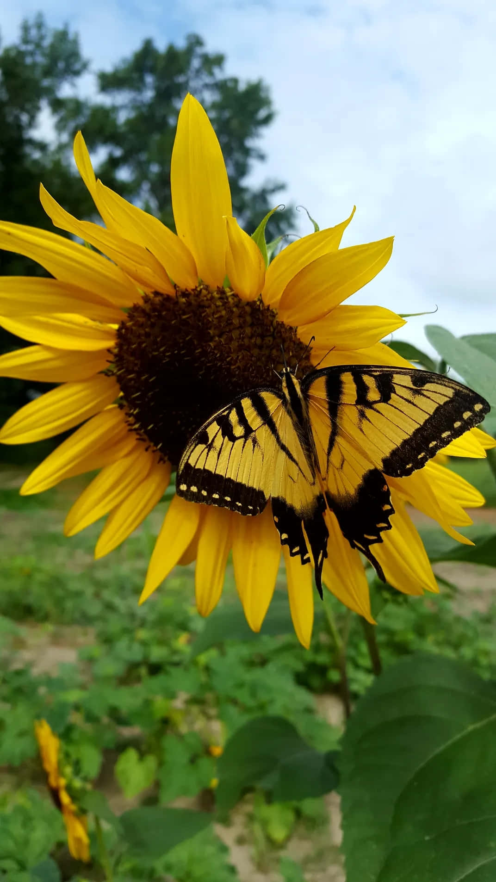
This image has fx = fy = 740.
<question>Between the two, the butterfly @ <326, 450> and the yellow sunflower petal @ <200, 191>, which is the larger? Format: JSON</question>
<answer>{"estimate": "butterfly"}</answer>
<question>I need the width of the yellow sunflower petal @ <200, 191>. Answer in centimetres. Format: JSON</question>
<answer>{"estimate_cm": 1.8}</answer>
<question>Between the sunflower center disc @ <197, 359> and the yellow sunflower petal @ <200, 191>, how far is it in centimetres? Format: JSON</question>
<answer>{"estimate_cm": 6.9}</answer>
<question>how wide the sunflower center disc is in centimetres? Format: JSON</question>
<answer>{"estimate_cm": 6.4}</answer>
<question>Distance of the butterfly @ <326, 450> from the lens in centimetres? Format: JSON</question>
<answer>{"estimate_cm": 26.2}</answer>
